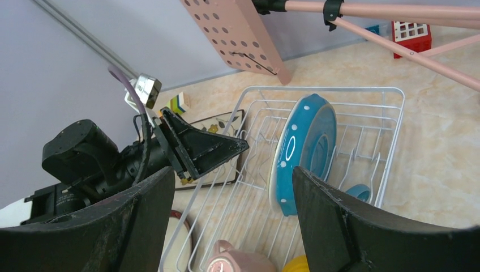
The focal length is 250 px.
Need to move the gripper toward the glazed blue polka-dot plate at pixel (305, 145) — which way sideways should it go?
right
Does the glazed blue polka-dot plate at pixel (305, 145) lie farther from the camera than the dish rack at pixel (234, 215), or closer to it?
closer
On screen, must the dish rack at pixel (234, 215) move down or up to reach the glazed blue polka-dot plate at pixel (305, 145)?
up
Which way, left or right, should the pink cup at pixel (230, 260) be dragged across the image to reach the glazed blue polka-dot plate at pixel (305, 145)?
right
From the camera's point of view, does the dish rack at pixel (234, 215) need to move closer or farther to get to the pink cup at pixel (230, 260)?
closer
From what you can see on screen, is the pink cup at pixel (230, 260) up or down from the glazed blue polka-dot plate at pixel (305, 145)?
down
